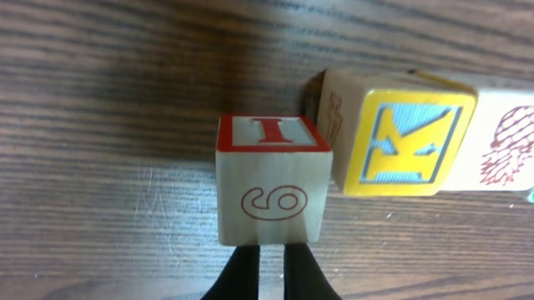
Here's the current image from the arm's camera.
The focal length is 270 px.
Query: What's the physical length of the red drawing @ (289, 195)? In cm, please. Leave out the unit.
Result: 1.7
